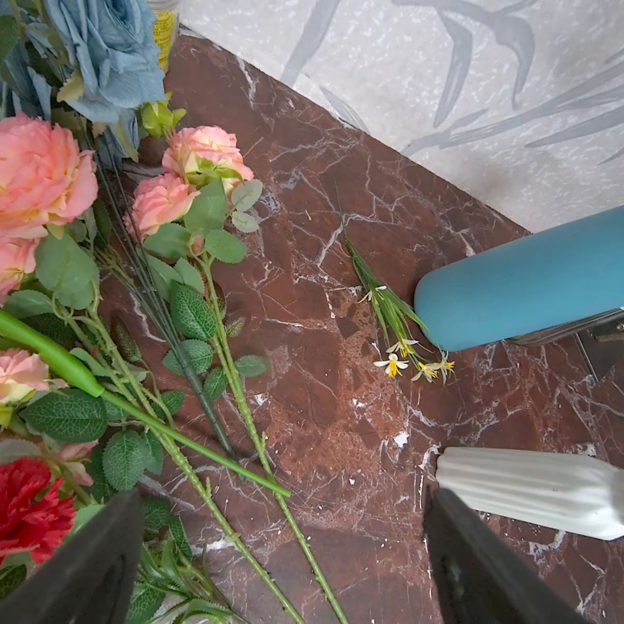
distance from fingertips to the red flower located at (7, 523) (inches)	6.0
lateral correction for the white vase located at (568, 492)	right
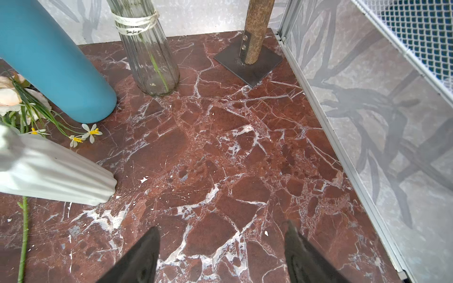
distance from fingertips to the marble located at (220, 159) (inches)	9.4
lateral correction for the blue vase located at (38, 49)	left
